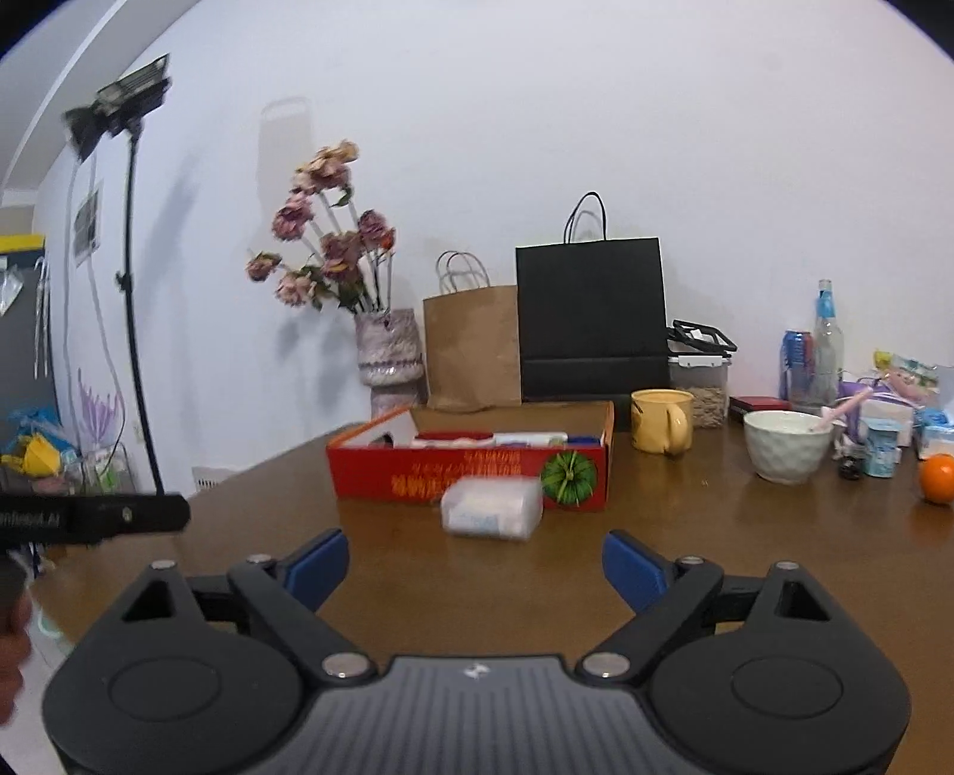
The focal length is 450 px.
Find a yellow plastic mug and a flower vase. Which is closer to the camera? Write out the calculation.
Yellow plastic mug: at (660, 412), depth: about 57.5 cm
Flower vase: at (389, 337), depth: about 82.3 cm
Comparison: 57.5 < 82.3
Closer: yellow plastic mug
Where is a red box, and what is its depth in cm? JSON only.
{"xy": [375, 469], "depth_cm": 49.4}
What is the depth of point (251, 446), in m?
1.182
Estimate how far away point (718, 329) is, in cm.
72.9
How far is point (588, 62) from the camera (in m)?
0.649
